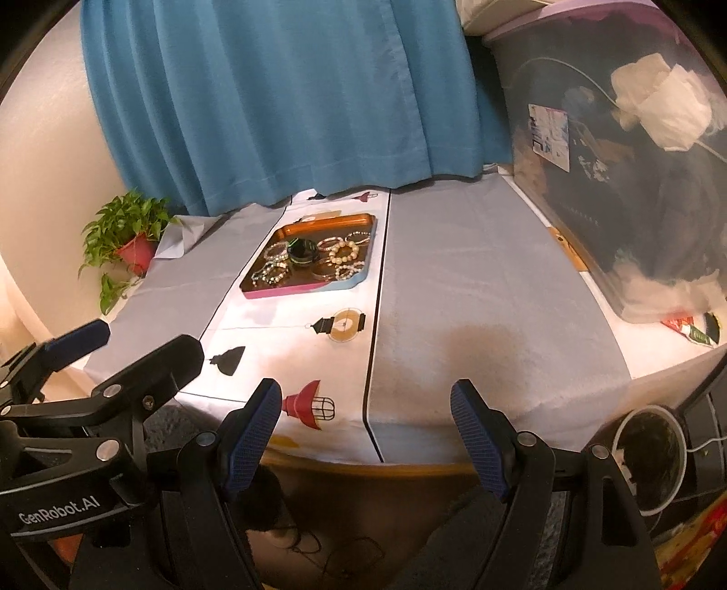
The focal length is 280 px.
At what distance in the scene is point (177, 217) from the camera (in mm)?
723

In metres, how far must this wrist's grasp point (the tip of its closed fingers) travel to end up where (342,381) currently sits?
0.21

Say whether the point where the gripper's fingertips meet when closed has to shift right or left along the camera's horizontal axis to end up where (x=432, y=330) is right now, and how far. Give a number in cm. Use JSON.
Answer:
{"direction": "right", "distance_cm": 8.7}

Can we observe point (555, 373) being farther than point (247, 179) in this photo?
No

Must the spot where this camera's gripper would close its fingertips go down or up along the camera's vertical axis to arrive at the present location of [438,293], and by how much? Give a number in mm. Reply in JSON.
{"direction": "up", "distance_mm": 55}

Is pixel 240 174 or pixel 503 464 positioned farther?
pixel 240 174

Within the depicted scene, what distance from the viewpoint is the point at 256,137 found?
25.82 inches

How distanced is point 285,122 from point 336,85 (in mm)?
197

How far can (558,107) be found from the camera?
282 millimetres

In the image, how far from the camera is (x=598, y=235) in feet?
1.01

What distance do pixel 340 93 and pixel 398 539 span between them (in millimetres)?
1151

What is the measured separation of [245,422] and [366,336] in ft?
0.96

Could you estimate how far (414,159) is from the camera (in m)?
0.62

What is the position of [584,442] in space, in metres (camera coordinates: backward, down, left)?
(-0.280, 0.201, -0.324)

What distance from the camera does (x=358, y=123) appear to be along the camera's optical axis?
59.8 centimetres

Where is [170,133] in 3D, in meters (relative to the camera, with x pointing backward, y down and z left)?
(-0.618, -0.567, 0.636)

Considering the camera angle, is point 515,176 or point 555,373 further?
point 515,176

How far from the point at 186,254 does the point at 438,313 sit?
2.632ft

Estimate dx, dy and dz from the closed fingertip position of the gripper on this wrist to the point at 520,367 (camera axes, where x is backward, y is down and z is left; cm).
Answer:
(-15.6, 3.5, -18.1)

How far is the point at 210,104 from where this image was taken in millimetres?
600

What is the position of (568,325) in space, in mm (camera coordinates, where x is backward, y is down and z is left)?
(-301, 25, -271)

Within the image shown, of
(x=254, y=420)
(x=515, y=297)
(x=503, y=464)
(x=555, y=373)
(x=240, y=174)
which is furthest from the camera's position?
(x=240, y=174)

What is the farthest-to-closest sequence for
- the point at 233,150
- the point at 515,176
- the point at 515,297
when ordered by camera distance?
the point at 233,150
the point at 515,176
the point at 515,297

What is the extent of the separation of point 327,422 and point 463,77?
744mm

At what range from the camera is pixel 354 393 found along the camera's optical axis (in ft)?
1.02

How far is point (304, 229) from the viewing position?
0.65 metres

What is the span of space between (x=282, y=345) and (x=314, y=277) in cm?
15.0
